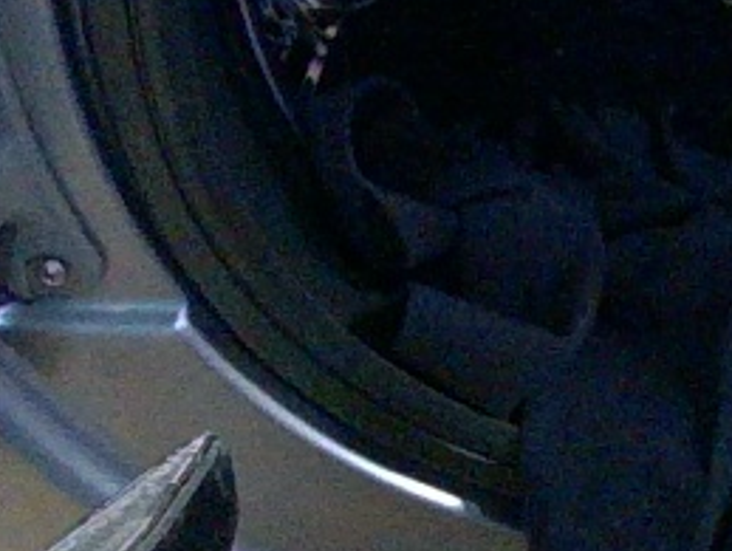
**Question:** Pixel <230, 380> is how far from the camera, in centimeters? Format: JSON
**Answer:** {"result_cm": 37.2}

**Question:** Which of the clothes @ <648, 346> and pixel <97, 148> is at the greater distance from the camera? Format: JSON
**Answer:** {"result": "clothes @ <648, 346>"}

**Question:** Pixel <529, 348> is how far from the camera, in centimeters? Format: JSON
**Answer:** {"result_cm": 39.9}

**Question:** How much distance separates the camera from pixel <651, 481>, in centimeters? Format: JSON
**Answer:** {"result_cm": 37.0}

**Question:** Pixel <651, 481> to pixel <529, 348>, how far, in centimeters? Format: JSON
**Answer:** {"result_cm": 6.4}

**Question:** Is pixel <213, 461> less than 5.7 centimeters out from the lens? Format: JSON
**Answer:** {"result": false}

